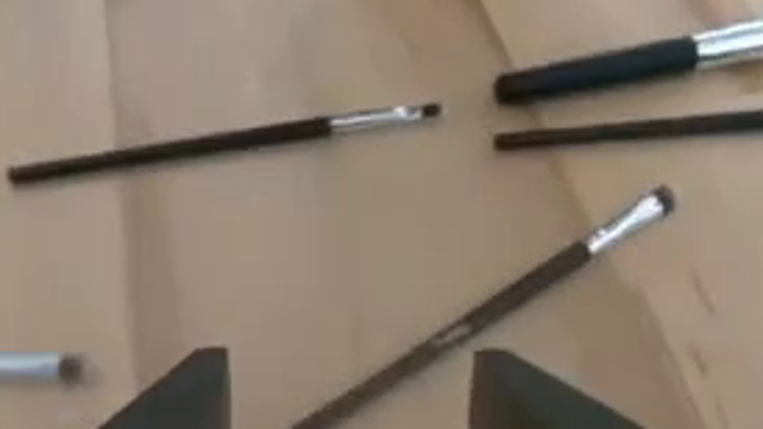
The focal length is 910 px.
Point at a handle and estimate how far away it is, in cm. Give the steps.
Position in the image: (661, 59)
Edge pixels: (498, 92), (697, 52)
Apparent size = √((697 - 498)² + (92 - 52)²) = 203 px
Actual size ≈ 7.0 cm
Distance from the camera = focal length · actual size / apparent size = 910 · 7.0 / 203 = 31.4 cm
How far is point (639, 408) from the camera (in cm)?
23.3
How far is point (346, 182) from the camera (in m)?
0.284
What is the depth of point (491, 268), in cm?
26.1
